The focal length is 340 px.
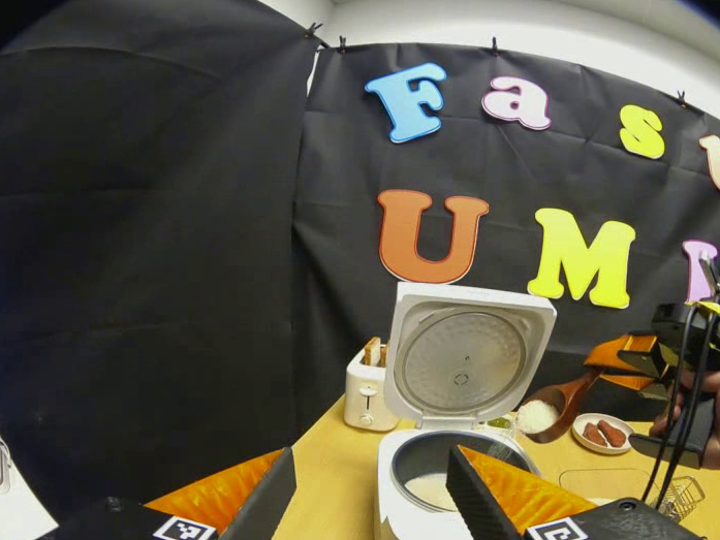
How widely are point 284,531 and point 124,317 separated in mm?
579

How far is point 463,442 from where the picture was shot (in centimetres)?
42.5

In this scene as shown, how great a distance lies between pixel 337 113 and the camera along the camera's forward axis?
3.127 ft

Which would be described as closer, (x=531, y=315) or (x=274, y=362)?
(x=531, y=315)

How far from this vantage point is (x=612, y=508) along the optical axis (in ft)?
0.16

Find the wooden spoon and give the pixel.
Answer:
(552, 412)

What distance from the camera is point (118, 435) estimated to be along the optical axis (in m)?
0.53

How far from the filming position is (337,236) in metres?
0.96

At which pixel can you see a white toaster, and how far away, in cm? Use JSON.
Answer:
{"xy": [366, 394], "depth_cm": 63.2}

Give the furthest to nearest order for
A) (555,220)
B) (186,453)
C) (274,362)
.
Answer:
(274,362) > (555,220) > (186,453)

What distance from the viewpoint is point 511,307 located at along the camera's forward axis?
38.0 cm

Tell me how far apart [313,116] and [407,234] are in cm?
54.0

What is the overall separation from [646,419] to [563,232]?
30.71 inches

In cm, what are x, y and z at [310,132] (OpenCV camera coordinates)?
(-16.1, -49.7, 95.5)

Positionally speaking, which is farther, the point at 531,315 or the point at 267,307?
the point at 267,307

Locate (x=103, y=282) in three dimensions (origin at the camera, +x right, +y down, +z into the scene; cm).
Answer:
(-54.8, 0.5, 54.7)

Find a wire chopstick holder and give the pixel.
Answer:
(681,498)

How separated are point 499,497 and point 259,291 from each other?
86.4cm

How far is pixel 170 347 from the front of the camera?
0.68 meters

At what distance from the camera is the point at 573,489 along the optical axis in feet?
1.25
